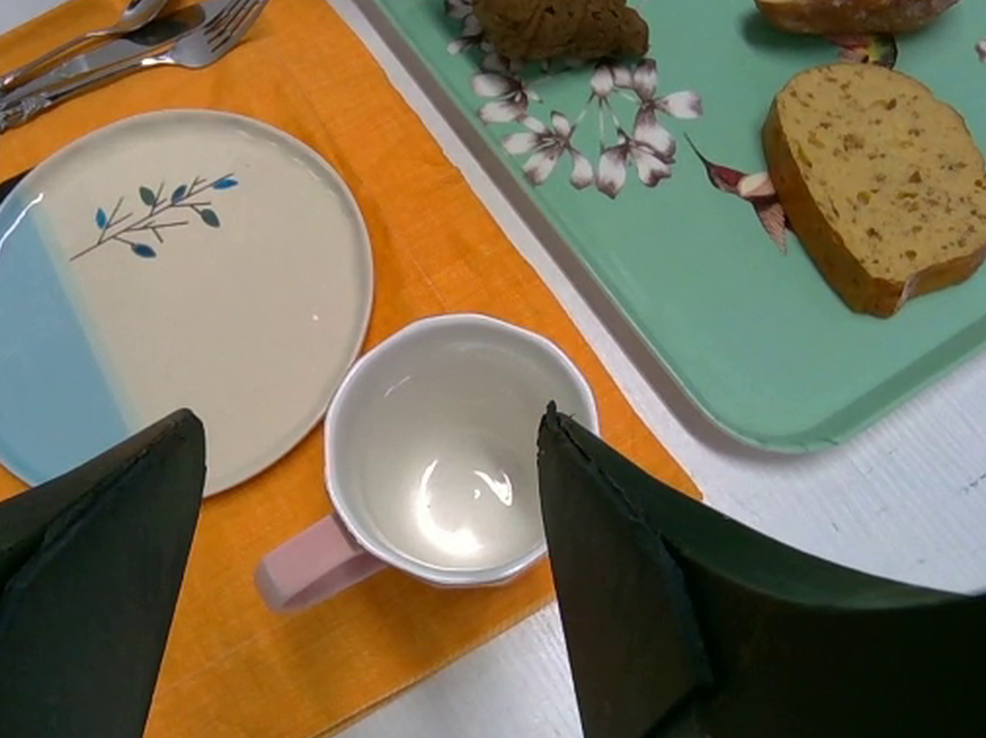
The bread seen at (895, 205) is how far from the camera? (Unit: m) I'd say 0.331 m.
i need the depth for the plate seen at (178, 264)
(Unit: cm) That's 37.7 cm.
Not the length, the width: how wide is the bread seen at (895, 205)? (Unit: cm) roughly 11.6 cm
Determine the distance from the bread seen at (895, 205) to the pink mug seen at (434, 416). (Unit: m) Roughly 0.226 m in a straight line.
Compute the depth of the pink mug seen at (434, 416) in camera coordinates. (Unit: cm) 28.7 cm from the camera.
